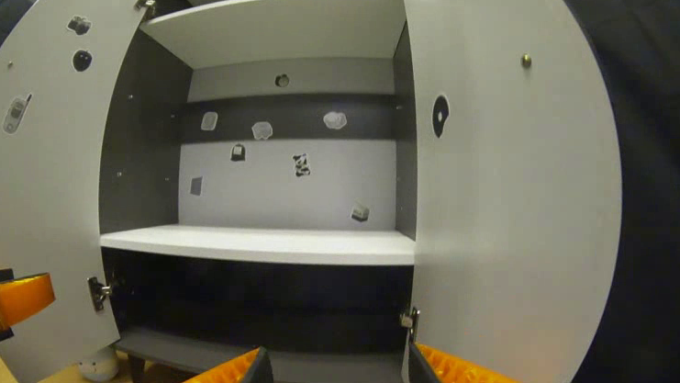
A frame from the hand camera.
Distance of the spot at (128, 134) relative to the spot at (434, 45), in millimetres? 512 mm.
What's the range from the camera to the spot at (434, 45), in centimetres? 25.4 cm.
